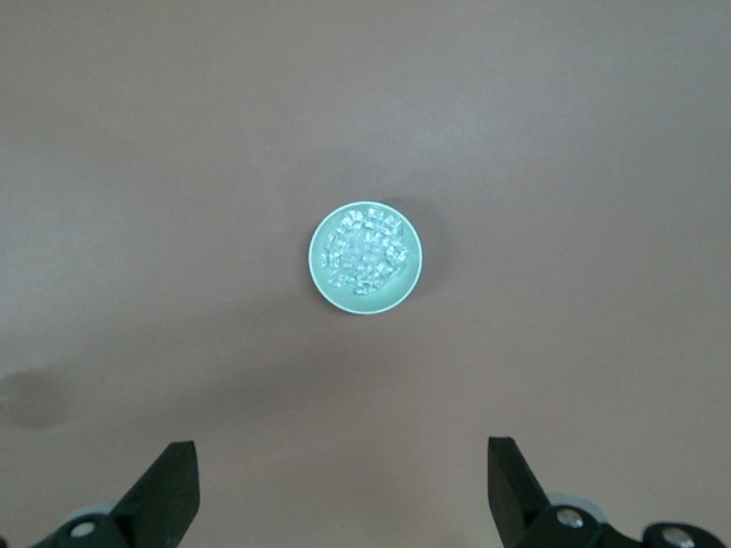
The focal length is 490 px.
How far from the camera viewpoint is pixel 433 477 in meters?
0.68

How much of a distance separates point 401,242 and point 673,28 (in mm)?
422

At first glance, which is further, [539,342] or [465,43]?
[539,342]

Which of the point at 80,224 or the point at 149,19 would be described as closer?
the point at 149,19

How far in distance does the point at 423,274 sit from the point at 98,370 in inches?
17.77

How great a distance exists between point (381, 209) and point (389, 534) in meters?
0.45

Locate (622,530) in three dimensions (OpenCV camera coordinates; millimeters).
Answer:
(361, 361, 682)

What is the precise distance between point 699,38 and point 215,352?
2.380 ft

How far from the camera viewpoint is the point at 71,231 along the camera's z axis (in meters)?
0.64

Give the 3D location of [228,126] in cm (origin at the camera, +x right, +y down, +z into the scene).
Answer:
(-17.0, -18.3, 61.4)

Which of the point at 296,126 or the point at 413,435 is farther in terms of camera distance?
the point at 413,435

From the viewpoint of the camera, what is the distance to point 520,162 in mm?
612

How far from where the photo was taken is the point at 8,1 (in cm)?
59.8

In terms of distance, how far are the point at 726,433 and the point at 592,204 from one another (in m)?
0.37

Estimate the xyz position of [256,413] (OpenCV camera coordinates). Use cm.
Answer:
(-14.6, 18.8, 66.8)

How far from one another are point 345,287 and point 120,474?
0.41 m

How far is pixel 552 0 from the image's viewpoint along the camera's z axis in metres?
0.58

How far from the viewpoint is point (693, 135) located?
60.2cm

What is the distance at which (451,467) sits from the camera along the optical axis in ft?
2.21

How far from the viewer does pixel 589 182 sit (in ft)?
2.01

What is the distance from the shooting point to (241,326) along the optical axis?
651mm
